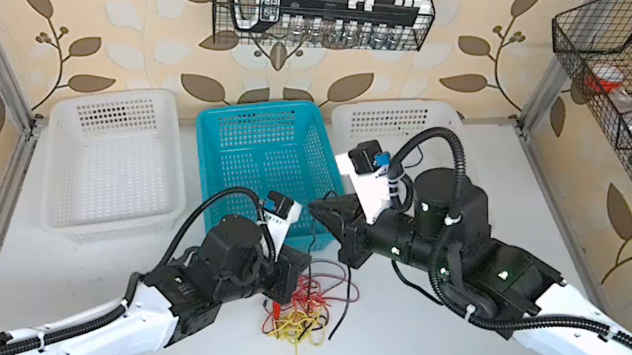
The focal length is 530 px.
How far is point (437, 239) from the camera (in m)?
0.54
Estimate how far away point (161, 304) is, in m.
0.58
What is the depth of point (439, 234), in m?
0.53
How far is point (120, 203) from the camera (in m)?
1.08
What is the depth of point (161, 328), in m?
0.56
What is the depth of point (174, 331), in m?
0.59
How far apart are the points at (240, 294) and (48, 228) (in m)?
0.42
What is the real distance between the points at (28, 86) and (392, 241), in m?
0.93
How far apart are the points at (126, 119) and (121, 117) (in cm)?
1.3
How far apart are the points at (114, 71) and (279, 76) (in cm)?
36.2
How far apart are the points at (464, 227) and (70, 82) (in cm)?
93.9
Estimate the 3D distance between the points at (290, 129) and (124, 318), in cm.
69.5
